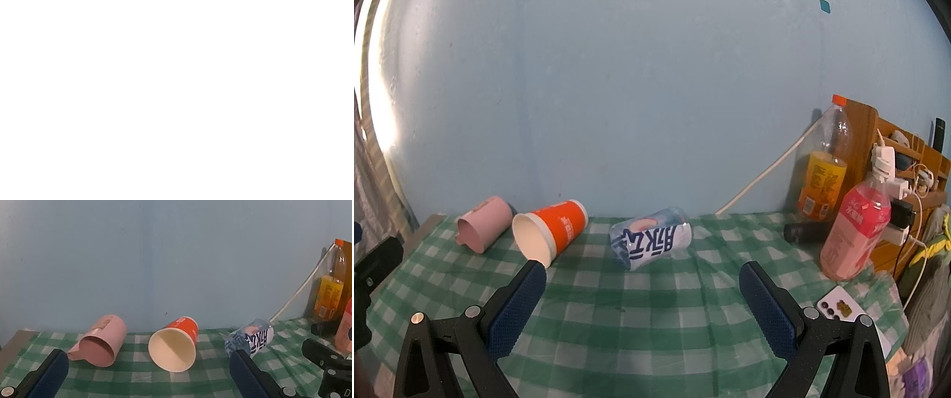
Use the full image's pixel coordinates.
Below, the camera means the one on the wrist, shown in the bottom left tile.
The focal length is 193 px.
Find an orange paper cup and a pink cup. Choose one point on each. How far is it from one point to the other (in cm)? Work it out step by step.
Orange paper cup: at (176, 347), depth ≈ 35.1 cm
Pink cup: at (101, 345), depth ≈ 35.0 cm
Offset across the image ≈ 14.3 cm
Depth offset = 35.1 - 35.0 = 0.1 cm
Straight-line distance = sqrt(offset across the image^2 + depth offset^2) = sqrt(14.3^2 + 0.1^2) = 14.3 cm
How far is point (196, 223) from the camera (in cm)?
37.7
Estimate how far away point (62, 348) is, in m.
0.394
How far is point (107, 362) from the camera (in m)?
0.344
